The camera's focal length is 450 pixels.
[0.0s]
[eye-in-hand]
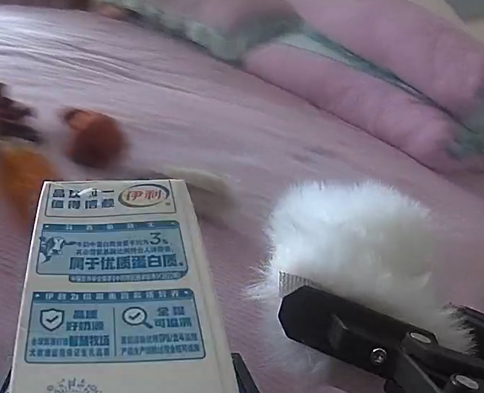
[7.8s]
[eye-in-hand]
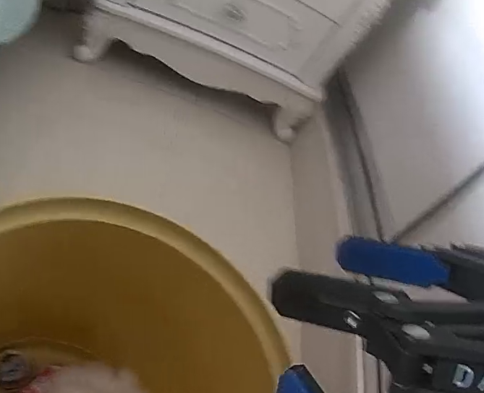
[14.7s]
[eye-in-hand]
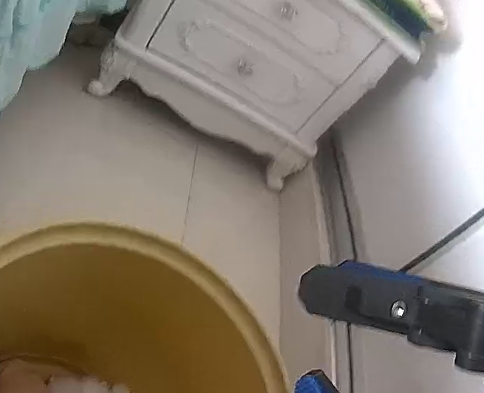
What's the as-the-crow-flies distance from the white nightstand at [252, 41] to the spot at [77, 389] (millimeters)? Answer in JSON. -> {"estimate_mm": 657}
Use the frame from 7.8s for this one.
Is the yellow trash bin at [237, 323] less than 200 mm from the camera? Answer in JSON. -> {"estimate": false}
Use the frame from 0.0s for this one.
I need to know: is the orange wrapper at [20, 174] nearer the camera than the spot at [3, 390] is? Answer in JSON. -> {"estimate": false}
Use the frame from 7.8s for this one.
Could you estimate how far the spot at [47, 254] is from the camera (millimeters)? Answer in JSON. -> {"estimate_mm": 316}
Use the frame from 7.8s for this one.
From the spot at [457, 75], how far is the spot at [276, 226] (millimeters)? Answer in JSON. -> {"estimate_mm": 417}
